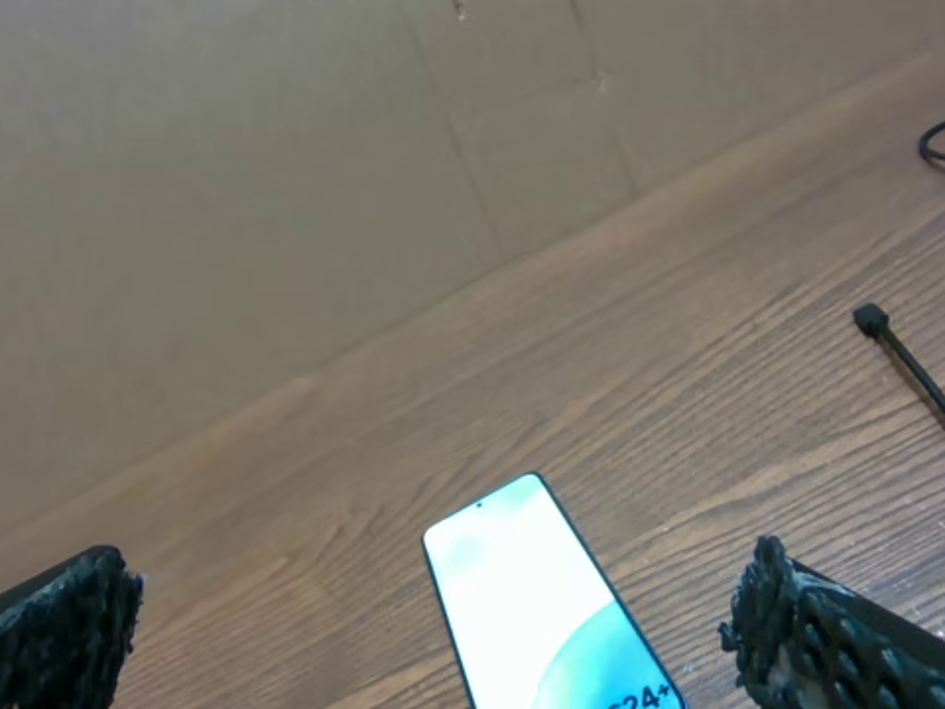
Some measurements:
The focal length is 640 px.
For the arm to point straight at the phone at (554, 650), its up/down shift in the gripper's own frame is 15 centimeters down.
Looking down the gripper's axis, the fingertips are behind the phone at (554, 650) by 11 centimeters.
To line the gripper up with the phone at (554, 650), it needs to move 5 centimeters to the right.
